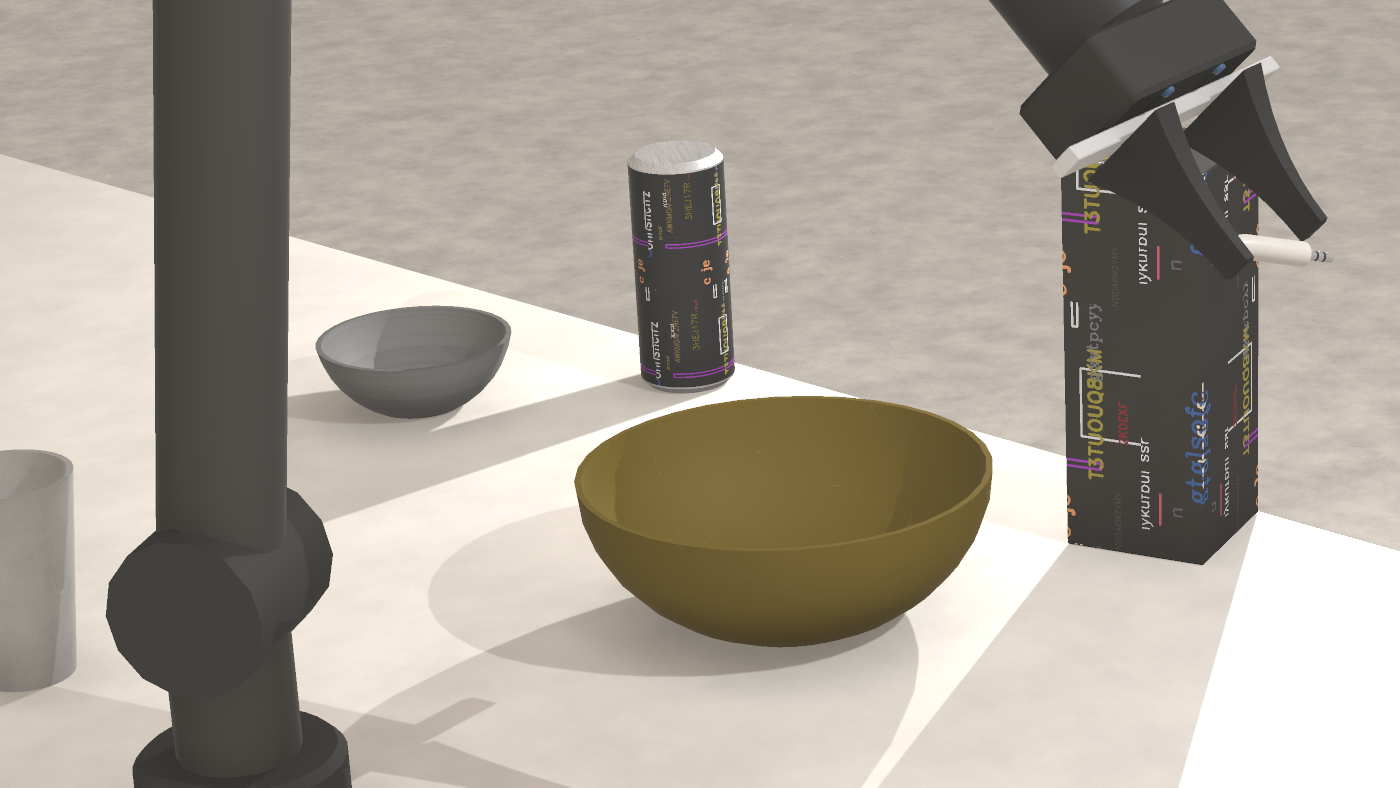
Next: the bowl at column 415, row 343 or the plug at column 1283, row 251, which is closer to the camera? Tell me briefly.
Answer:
The plug sits closer.
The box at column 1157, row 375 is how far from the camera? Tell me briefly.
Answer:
Roughly 1.64 meters from the viewpoint.
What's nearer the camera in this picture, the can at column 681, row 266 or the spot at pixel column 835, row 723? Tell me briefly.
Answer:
The spot at pixel column 835, row 723, it seems.
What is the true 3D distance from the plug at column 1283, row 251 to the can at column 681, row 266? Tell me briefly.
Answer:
Looks like 0.69 meters.
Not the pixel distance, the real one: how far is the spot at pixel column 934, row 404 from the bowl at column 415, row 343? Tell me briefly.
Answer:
Around 2.08 meters, point to point.
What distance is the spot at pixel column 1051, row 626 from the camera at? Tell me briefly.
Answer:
I'd say 1.60 meters.
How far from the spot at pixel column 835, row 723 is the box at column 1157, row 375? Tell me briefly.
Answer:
That's roughly 0.25 meters.
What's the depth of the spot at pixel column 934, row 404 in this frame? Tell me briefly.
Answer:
4.00 meters, roughly.
